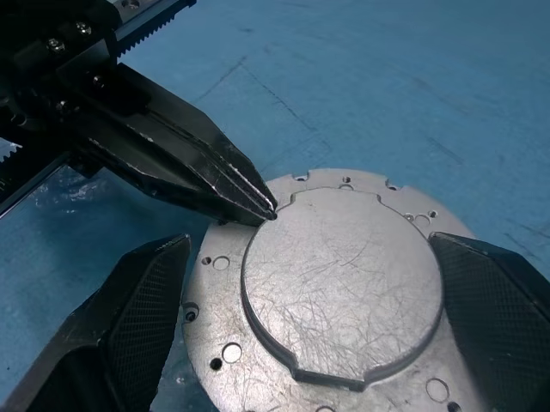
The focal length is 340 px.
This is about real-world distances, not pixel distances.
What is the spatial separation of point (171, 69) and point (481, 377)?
24.3 cm

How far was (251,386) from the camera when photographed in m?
0.077

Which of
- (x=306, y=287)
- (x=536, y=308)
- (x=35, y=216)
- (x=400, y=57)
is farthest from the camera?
(x=400, y=57)

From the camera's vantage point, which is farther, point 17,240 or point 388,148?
point 388,148

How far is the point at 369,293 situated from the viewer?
0.086 metres

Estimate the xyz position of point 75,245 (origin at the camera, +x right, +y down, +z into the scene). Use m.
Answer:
(-0.087, 0.017, 0.149)

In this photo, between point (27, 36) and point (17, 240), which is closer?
point (27, 36)

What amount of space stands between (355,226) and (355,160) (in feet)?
0.285

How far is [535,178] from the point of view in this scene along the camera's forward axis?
0.543ft

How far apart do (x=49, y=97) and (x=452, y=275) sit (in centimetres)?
12.4

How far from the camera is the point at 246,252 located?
0.310 ft

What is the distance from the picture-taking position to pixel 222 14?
0.293 metres

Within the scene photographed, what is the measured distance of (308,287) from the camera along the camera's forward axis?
88 millimetres

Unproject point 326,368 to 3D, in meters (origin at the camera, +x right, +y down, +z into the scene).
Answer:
(0.012, 0.036, 0.075)

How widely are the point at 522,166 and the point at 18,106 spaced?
216 mm

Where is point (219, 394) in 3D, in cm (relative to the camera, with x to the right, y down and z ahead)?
(-1.2, 4.3, 7.6)

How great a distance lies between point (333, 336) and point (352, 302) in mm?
10

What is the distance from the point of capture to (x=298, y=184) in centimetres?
11.1

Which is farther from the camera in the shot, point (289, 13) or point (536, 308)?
point (289, 13)

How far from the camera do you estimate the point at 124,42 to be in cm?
11.7

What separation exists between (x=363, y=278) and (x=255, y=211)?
0.123 ft

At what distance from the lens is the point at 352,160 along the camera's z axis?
0.178 m

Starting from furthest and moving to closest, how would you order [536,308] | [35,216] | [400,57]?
[400,57] → [35,216] → [536,308]
